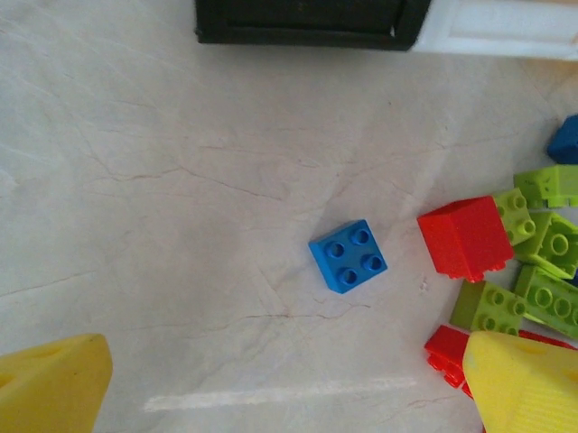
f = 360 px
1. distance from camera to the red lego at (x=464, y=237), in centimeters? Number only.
19.5
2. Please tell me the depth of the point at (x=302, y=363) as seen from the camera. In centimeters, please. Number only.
20.4
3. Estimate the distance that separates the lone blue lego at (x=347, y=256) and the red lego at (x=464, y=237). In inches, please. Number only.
2.6
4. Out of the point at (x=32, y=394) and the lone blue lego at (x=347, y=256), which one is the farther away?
lone blue lego at (x=347, y=256)
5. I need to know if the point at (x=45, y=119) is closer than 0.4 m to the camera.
Yep
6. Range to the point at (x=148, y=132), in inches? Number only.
7.7
